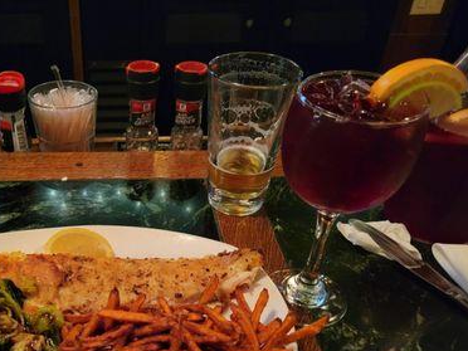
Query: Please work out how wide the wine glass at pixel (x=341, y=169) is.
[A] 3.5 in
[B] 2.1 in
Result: [A] 3.5 in
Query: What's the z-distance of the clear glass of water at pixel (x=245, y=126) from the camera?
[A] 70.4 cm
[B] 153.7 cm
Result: [A] 70.4 cm
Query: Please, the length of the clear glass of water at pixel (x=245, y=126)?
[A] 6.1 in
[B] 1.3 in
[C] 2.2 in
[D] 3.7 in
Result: [A] 6.1 in
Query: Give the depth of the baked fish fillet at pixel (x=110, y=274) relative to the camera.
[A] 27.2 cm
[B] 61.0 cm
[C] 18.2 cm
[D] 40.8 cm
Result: [B] 61.0 cm
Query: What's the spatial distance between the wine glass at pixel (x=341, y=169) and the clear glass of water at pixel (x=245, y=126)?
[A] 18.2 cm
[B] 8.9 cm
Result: [A] 18.2 cm
